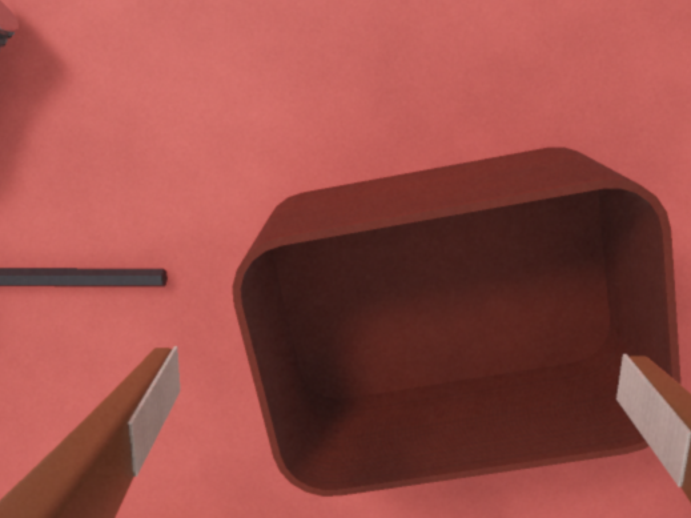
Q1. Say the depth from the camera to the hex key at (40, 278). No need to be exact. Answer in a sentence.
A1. In camera coordinates, the hex key at (40, 278) has a depth of 11 inches.

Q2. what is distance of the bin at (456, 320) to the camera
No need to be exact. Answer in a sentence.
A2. The camera sees the bin at (456, 320) at a depth of 11 inches.

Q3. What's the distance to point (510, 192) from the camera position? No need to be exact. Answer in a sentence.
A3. The distance from the camera to point (510, 192) is 8 inches.

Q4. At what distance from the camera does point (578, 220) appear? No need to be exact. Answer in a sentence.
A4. The distance from the camera to point (578, 220) is 10 inches.

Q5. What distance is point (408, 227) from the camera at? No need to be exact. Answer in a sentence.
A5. The depth of point (408, 227) is 11 inches.

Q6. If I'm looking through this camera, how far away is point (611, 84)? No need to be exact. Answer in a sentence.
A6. The camera is separated from point (611, 84) by 10 inches.

